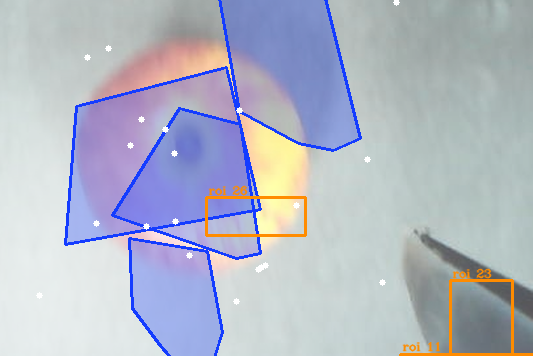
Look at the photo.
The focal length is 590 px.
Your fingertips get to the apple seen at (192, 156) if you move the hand 0.4 cm to the left, 0.1 cm up and 4.8 cm forward.
